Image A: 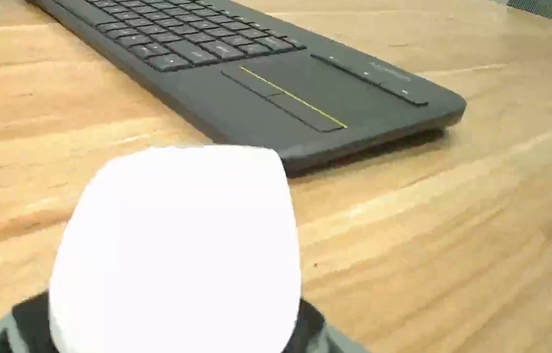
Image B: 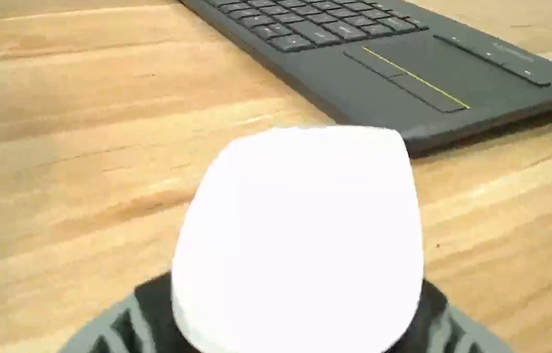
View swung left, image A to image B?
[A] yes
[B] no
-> A
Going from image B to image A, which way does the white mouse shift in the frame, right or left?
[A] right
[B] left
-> B
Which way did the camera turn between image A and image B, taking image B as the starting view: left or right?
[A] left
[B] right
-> B
